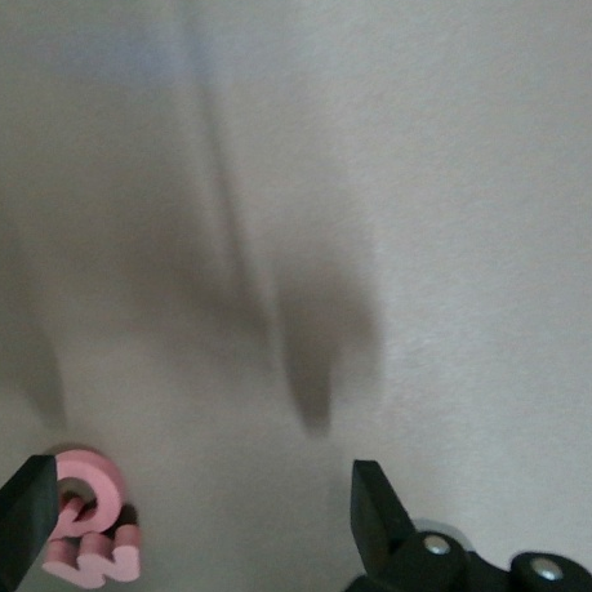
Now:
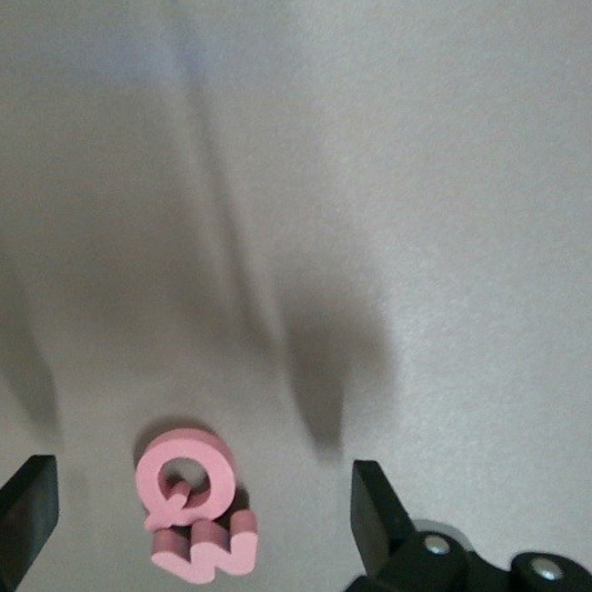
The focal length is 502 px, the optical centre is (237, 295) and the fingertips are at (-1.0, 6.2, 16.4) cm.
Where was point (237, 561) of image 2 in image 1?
[123, 570]
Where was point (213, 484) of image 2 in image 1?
[100, 502]
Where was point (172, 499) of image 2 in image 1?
[64, 513]
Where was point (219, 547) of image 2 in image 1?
[104, 558]
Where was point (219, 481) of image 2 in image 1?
[108, 500]
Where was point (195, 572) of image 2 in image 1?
[85, 578]
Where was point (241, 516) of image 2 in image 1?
[124, 530]
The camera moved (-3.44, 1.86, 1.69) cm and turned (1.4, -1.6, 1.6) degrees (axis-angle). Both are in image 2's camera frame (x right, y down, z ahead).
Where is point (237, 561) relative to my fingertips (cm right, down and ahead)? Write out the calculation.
Match in image 1: (123, 570)
Lens distortion: small
With the camera's turn undone = (123, 570) rotated by (-1.4, 1.6, -1.6) degrees = (144, 587)
Disparity in x = 144 − 237 = -93 px
Pixels from centre = 144 − 237 = -93 px
Depth = (focal length × move right − pixels from centre × move ahead) ÷ disparity = (502 × (-3.44) − (-93) × 1.69) ÷ (-93) = (-1726.88 − (-157.17)) ÷ (-93) = -1569.71 ÷ (-93) = 16.9 cm
Right of the camera = (x − centre x) × depth ÷ focal length = (237 − 237) × 16.9 ÷ 502 = 0.0 cm
Down from the camera = (y − centre y) × depth ÷ focal length = (561 − 295) × 16.9 ÷ 502 = 9.0 cm
From the fingertips = (right, down, depth) − fingertips = (0.0, 9.0, 16.9) − (-1.0, 6.2, 16.4) = (1.0, 2.8, 0.5) cm
Between the fingers? no
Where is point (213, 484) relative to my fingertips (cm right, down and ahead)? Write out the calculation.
Match in image 1: (100, 502)
Lens distortion: small
With the camera's turn undone = (100, 502) rotated by (-1.4, 1.6, -1.6) degrees = (120, 519)
Disparity in x = 120 − 213 = -93 px
Pixels from centre = 120 − 237 = -117 px
Depth = (focal length × move right − pixels from centre × move ahead) ÷ disparity = (502 × (-3.44) − (-117) × 1.69) ÷ (-93) = (-1726.88 − (-197.73)) ÷ (-93) = -1529.15 ÷ (-93) = 16.4 cm
Right of the camera = (x − centre x) × depth ÷ focal length = (213 − 237) × 16.4 ÷ 502 = -0.8 cm
Down from the camera = (y − centre y) × depth ÷ focal length = (484 − 295) × 16.4 ÷ 502 = 6.2 cm
From the fingertips = (right, down, depth) − fingertips = (-0.8, 6.2, 16.4) − (-1.0, 6.2, 16.4) = (0.2, 0.0, 0.0) cm
Between the fingers? yes
